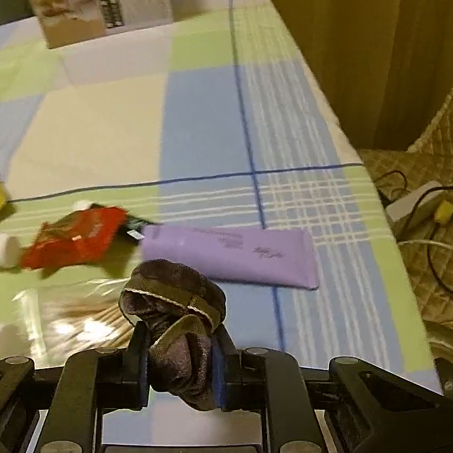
### Judging by the image, how wide do you think the purple tube is? Answer in a sentence.
It measures about 3 centimetres.

### If I'm looking through this camera, how far away is the power strip? Tell me briefly.
Approximately 55 centimetres.

### So how far away from us is the dark bundled cloth in this picture? Tell me briefly.
Looks like 12 centimetres.

### Give me a length estimate for the purple tube. Answer in a sentence.
It's 11 centimetres long.

